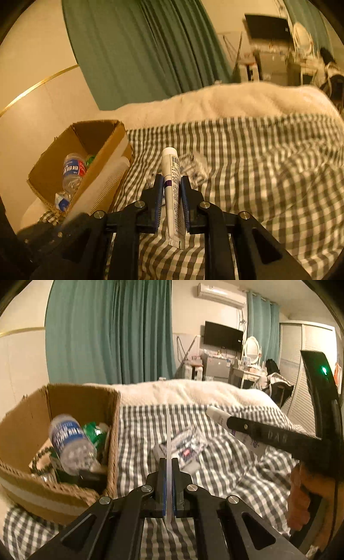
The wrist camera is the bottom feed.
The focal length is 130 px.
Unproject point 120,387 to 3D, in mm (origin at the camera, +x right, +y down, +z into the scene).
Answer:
(-228, -149, 557)

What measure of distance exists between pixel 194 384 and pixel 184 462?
372 mm

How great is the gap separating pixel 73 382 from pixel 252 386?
215.0cm

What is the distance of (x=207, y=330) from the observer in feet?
5.976

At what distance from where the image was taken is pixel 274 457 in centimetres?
22.4

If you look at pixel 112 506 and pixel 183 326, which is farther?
pixel 183 326

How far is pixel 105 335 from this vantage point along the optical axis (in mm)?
1446

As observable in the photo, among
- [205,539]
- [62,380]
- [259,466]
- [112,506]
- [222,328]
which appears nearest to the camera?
[205,539]

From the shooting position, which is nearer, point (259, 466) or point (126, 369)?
point (259, 466)

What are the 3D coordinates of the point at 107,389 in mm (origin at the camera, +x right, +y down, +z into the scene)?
(-157, -77, 293)

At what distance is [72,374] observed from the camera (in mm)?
930

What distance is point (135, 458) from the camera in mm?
299

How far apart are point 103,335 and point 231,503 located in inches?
81.63

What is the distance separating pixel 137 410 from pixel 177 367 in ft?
6.501

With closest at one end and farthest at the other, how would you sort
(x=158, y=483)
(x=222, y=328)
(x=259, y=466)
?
(x=158, y=483) < (x=259, y=466) < (x=222, y=328)

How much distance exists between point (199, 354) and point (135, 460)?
2230 millimetres

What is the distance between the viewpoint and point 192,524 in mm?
167

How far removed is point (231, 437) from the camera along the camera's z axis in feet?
1.043

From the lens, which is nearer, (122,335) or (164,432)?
(164,432)

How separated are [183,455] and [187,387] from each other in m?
0.323

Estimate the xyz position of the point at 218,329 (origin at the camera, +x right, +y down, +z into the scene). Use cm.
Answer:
(80.1, -154.7, 180.3)

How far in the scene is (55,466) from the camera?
16.4 cm

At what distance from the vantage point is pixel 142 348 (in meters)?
2.025
